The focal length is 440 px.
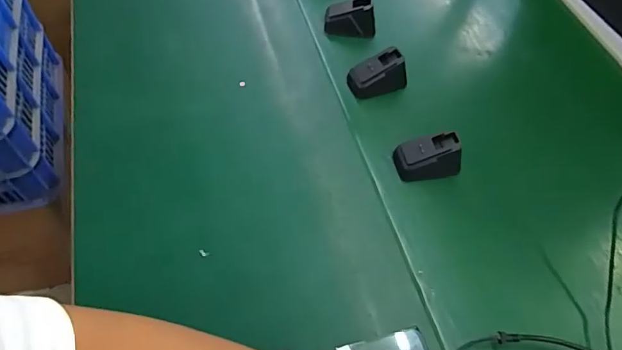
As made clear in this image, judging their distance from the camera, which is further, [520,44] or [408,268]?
[520,44]

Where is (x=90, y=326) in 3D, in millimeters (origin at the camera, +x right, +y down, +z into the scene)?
(-153, 105, 306)

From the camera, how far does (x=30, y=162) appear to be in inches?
28.02

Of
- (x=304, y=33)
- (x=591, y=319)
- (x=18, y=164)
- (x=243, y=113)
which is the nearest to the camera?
(x=591, y=319)

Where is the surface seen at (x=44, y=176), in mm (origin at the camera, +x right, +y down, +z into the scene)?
(-452, 3, 752)

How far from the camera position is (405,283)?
0.41 meters

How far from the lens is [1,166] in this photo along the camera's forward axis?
692mm

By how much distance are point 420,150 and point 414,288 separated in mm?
143

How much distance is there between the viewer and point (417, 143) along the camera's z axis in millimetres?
468

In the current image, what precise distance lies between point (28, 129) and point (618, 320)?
0.84 meters

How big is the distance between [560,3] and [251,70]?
44.4 centimetres

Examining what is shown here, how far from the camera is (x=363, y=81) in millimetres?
524

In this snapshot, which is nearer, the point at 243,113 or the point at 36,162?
the point at 243,113

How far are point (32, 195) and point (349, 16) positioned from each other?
61.8 centimetres

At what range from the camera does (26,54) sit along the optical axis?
2.601ft

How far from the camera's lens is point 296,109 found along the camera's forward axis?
51.1 cm

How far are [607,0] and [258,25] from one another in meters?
0.48

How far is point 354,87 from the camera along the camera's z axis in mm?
531

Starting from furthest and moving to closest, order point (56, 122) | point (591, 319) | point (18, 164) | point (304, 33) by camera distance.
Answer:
point (56, 122)
point (18, 164)
point (304, 33)
point (591, 319)

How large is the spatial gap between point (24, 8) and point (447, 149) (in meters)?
0.82

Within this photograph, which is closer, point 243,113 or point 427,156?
point 427,156

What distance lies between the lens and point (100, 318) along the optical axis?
1.029 ft

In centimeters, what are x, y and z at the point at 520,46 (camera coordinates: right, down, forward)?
(29.0, -17.8, 61.4)
